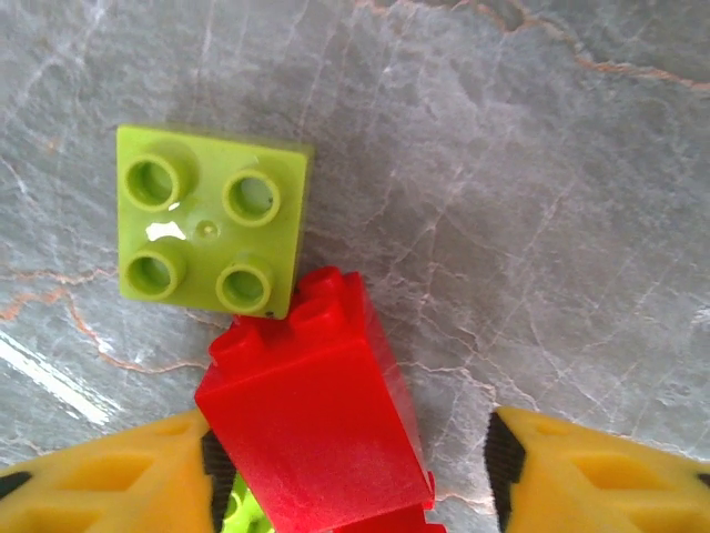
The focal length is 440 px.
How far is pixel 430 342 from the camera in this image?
0.107 meters

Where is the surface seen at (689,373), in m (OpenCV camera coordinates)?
(0.086, 0.029, 0.112)

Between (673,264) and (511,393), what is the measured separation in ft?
0.163

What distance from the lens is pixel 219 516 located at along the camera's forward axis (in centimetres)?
8.3

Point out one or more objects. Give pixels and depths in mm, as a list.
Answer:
- red brick [312, 422]: 76 mm

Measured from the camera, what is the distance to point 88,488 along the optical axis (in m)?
0.067

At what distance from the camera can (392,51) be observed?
8.5cm

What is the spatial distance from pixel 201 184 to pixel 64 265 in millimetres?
49

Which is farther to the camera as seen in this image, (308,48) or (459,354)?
(459,354)

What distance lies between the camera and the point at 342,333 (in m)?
0.074

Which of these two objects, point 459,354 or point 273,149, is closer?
point 273,149

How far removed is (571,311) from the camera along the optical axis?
4.14 inches

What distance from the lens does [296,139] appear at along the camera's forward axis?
3.54 inches

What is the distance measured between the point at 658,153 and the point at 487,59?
43mm

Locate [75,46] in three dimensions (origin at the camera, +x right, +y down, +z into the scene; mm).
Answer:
(-55, -42, 83)

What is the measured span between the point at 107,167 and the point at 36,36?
26mm

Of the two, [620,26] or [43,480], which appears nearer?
[43,480]

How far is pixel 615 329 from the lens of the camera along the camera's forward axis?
107mm
